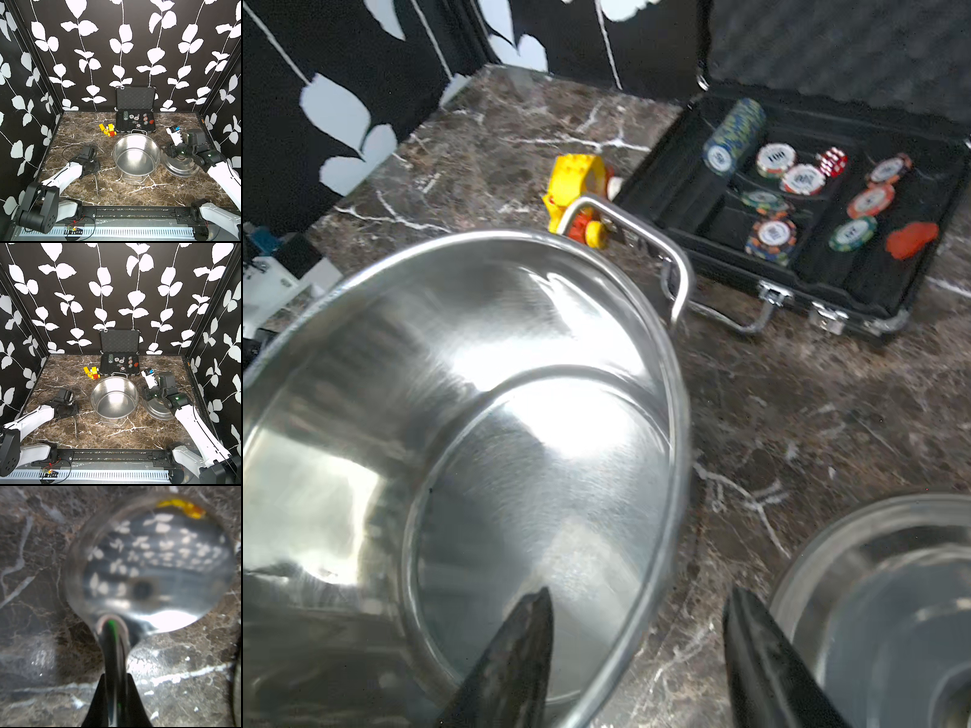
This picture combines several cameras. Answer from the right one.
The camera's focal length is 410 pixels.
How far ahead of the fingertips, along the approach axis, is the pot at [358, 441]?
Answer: The pot at [358, 441]: 18.4 centimetres.
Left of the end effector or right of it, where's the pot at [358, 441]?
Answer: I'd say left.
